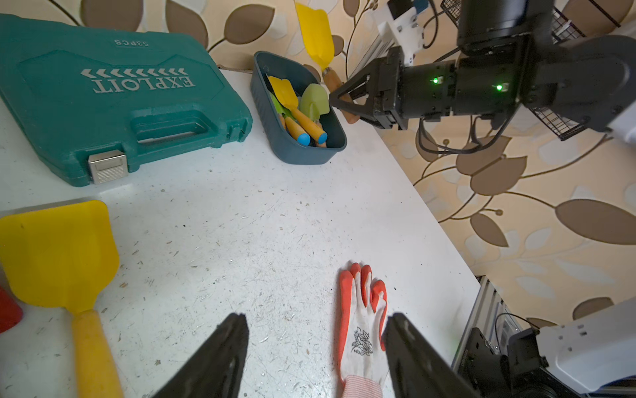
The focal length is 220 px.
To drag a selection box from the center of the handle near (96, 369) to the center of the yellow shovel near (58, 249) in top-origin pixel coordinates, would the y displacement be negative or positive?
Negative.
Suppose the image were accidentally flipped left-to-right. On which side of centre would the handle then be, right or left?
Right.
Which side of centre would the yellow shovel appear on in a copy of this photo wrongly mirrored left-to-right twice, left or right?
Left.
